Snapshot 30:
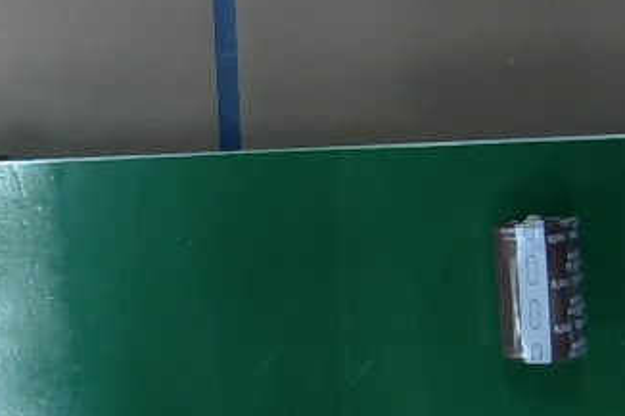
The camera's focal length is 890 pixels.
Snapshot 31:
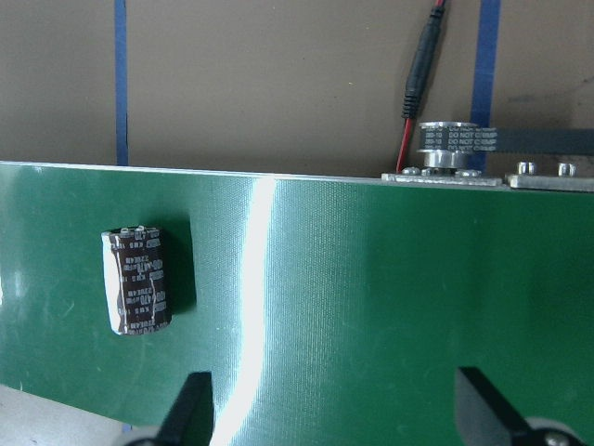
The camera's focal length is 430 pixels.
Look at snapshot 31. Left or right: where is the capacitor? left
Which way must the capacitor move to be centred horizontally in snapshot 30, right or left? left
